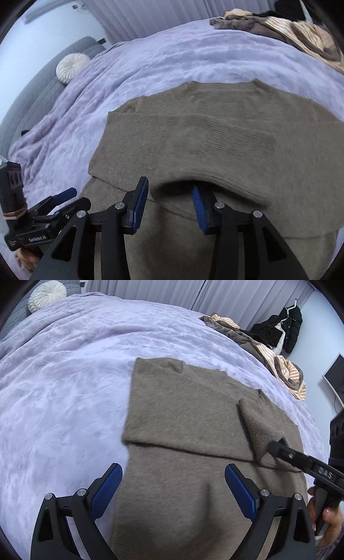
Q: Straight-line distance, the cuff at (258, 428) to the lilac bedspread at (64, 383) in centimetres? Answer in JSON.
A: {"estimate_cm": 33.1}
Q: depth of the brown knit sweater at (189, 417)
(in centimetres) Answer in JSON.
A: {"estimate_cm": 18.2}
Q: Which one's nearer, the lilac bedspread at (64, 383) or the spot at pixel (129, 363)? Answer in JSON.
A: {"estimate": "lilac bedspread at (64, 383)"}
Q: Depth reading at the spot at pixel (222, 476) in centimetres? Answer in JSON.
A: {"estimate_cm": 14.7}
